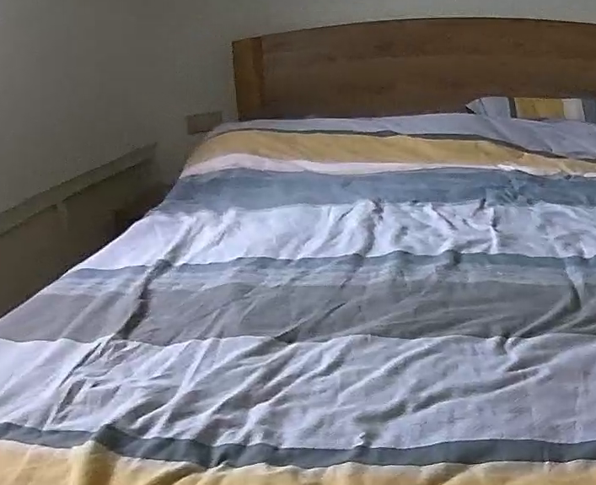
**Question:** Where along the depth axis is the spot at pixel (444, 56), counting from the camera (metres)?
**Answer:** 1.85 metres

**Question:** What is the direct line distance between the spot at pixel (113, 202) and the spot at pixel (40, 315) (metres)?
**Answer:** 1.34 metres

**Question:** Is distance camera to the spot at pixel (40, 315) smaller than 0.3 metres? (Y/N)
**Answer:** N

**Question:** distance from camera to the spot at pixel (113, 202) (metres)?
**Answer:** 2.08 metres

